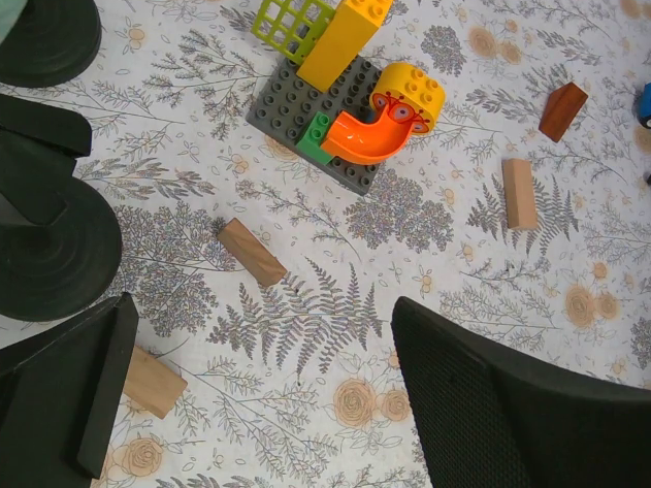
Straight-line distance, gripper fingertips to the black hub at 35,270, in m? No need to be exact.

0.22 m

